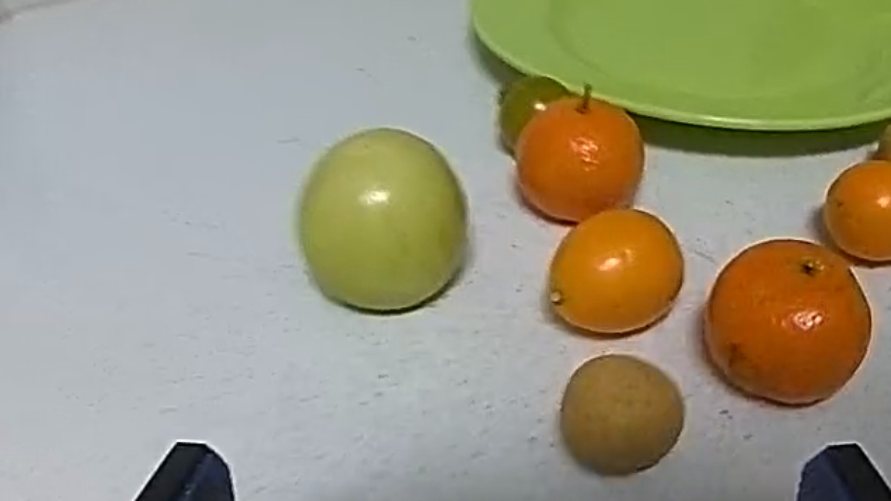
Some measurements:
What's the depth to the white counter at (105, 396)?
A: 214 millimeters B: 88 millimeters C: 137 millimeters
A

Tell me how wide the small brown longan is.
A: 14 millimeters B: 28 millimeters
B

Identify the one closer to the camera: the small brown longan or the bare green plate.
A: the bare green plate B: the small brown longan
B

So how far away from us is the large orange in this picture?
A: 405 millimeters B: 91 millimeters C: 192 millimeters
C

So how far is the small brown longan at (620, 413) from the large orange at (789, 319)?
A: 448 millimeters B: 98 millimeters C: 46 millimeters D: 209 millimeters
C

